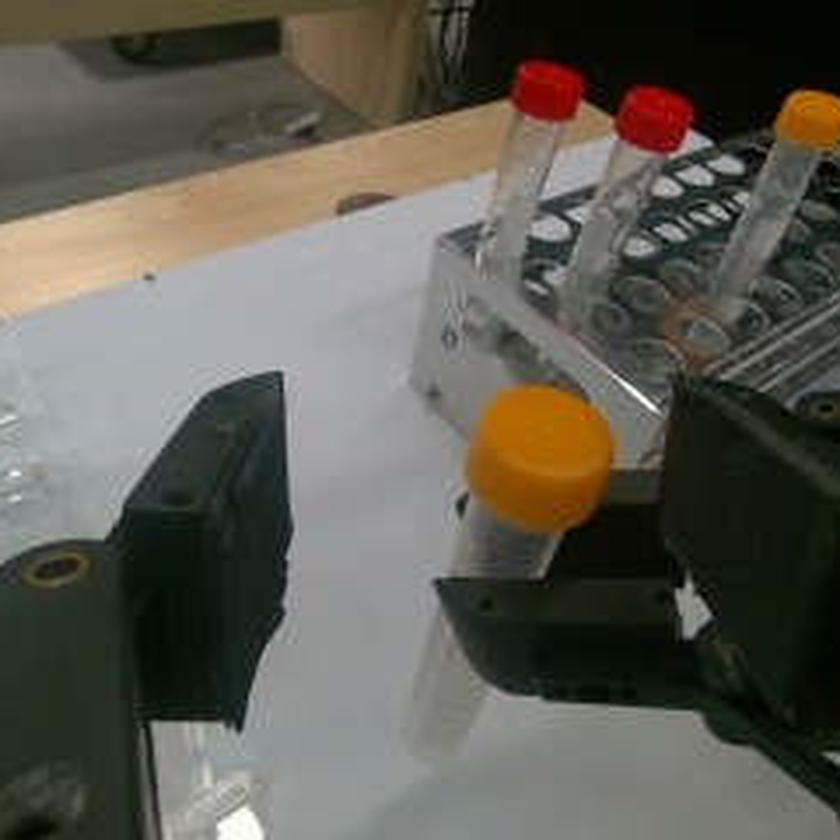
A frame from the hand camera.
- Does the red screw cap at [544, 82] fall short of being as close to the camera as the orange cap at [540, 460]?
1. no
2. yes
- 2
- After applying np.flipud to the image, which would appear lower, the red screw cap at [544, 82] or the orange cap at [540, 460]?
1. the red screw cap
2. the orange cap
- 1
